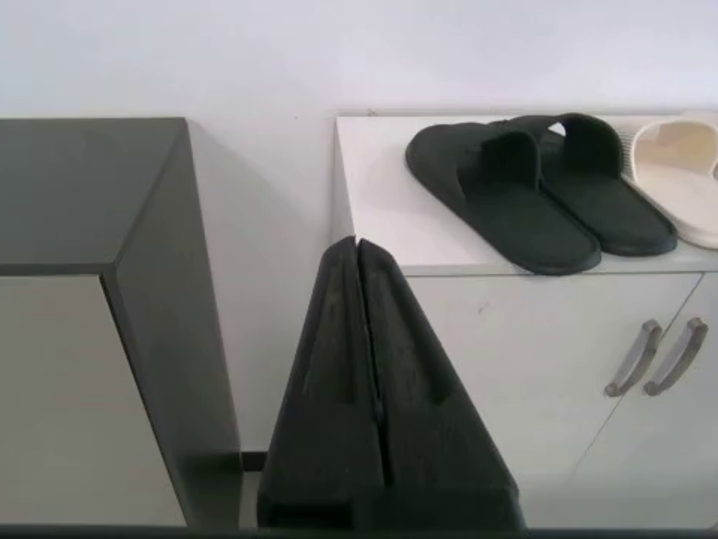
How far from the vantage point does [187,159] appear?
0.495 metres

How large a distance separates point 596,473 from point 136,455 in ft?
1.546

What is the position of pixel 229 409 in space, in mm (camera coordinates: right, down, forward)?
(-210, 226, 766)

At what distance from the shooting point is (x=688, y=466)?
1.781 feet

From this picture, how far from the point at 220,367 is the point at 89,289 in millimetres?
403

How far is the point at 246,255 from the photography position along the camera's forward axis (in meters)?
0.627

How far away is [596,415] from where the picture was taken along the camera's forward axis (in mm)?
460

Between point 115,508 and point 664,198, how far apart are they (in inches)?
23.22

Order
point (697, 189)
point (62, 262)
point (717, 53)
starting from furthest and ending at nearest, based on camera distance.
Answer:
point (717, 53) > point (697, 189) > point (62, 262)

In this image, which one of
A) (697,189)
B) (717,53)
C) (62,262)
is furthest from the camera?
(717,53)

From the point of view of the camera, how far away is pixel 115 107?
19.06 inches

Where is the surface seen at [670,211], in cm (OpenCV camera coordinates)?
(22.6, -4.2, 37.3)

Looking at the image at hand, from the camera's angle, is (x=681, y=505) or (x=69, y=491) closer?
(x=69, y=491)

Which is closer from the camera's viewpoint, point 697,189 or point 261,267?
point 697,189

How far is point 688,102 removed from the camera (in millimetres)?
583

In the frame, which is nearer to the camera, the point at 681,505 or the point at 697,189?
the point at 697,189

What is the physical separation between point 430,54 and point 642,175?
23.0cm

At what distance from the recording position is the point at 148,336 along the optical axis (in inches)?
14.28

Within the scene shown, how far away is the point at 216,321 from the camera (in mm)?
647

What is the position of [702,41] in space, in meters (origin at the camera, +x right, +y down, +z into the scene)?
(0.357, -0.239, 0.540)

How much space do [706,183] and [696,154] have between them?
2.7 centimetres

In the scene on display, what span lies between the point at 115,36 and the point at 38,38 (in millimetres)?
73

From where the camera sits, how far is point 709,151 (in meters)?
0.414
